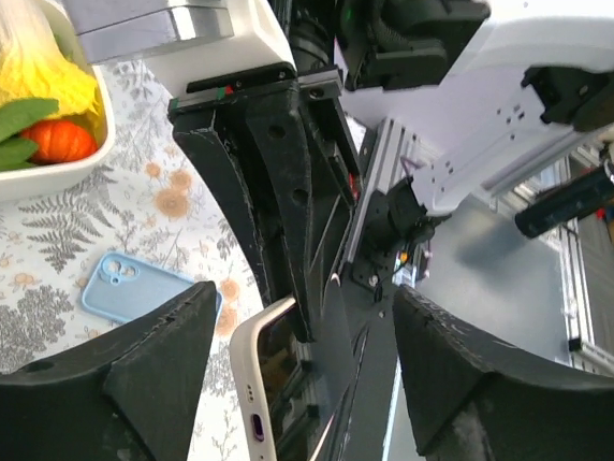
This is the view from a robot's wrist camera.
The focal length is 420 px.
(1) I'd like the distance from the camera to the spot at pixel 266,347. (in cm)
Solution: 16.8 cm
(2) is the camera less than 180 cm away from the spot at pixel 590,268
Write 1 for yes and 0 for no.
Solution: 0
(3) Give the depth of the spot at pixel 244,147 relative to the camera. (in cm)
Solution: 19.3 cm
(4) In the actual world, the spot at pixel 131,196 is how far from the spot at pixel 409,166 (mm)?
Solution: 535 mm
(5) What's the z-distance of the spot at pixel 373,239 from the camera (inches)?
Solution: 26.7 in
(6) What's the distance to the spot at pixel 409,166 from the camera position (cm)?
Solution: 84.5 cm
